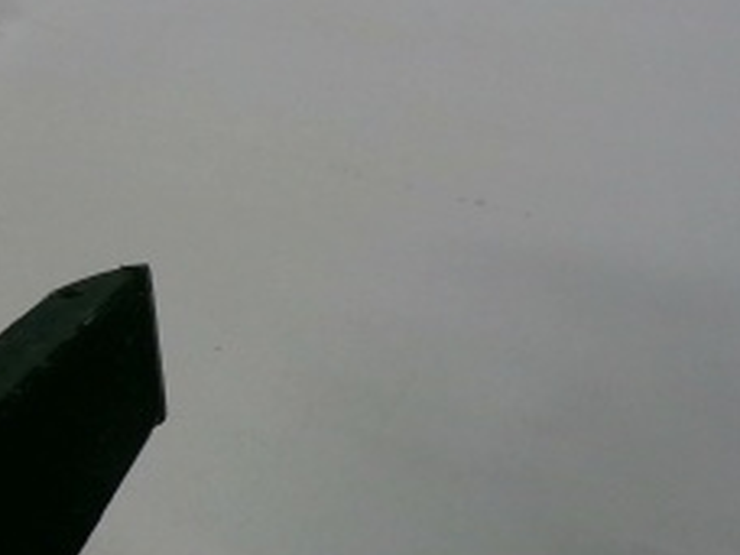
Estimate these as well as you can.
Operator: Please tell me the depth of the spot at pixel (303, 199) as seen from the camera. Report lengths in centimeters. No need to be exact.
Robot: 22cm
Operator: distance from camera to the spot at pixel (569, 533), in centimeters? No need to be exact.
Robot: 14cm
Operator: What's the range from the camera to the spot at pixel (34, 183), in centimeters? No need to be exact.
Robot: 25cm
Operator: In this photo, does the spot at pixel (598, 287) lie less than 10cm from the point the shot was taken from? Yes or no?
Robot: No
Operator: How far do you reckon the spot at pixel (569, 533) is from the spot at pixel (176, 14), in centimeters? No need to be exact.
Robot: 28cm
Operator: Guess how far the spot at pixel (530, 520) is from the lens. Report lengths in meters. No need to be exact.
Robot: 0.14m
